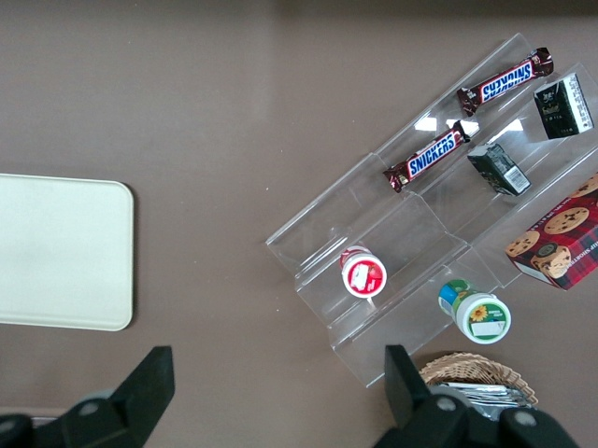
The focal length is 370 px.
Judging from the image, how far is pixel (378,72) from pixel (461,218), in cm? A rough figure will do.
27 cm
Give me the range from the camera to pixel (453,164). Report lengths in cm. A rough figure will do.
58 cm
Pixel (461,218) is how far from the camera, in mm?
595 mm
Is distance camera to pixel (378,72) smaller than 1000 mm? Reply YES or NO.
YES
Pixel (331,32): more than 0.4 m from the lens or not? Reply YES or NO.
YES
